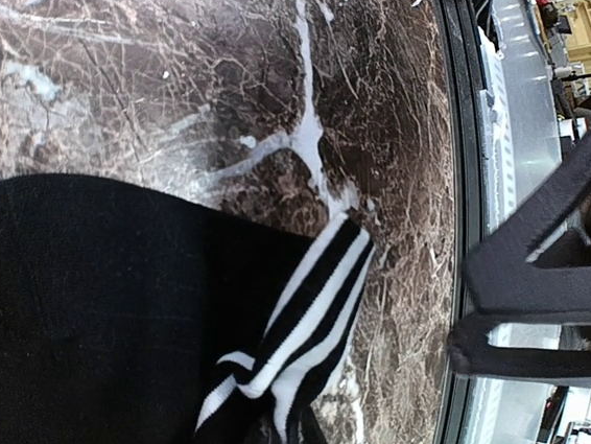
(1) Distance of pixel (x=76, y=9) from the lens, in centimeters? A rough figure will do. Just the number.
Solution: 7
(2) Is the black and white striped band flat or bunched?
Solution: Bunched and twisted at one end
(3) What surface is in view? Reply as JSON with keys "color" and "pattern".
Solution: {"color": "brown", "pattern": "marble with white veins"}
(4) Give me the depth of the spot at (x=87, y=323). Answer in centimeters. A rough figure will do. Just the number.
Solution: 7
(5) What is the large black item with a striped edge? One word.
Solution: Garment
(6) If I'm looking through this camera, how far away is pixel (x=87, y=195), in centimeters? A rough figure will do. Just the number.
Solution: 7
